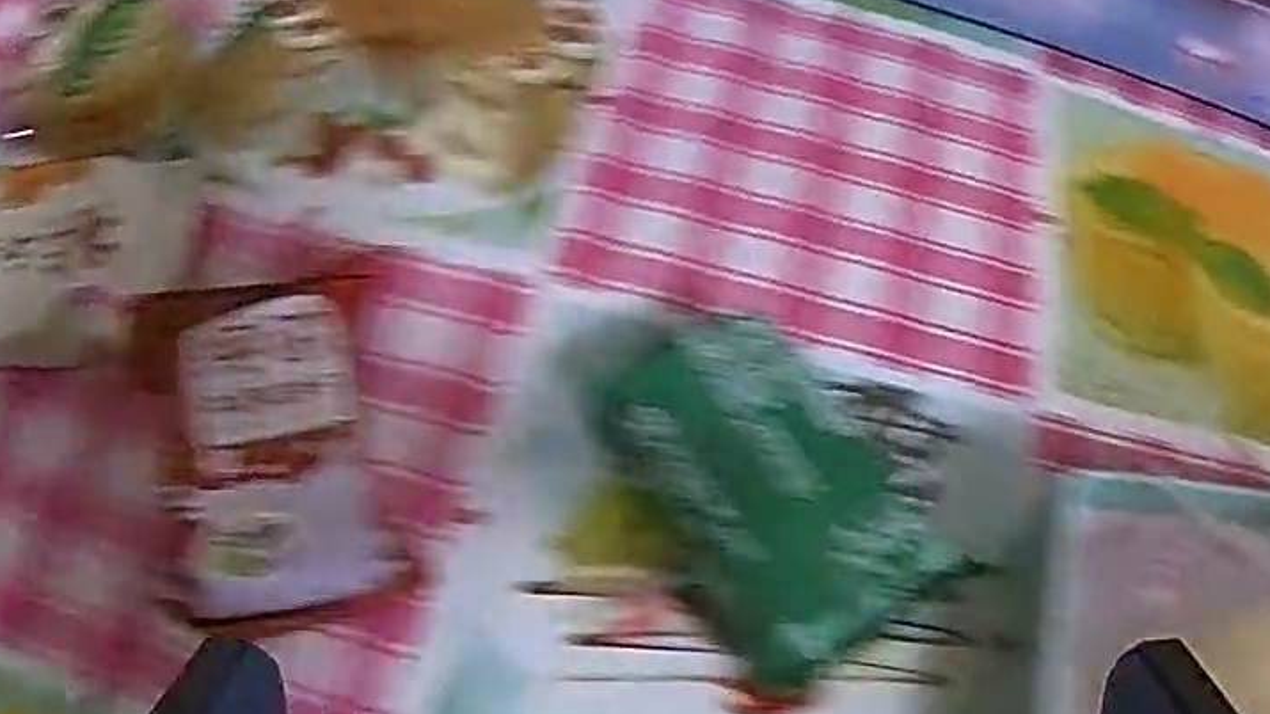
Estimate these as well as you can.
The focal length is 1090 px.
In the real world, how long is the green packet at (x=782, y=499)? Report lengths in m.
0.075
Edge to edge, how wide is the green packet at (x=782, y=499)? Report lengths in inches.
1.9
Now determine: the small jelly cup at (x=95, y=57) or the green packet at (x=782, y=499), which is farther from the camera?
small jelly cup
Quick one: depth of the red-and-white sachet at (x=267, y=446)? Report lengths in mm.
200
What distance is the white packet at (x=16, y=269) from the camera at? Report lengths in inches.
8.7
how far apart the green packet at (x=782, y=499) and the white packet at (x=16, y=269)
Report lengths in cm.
18.2
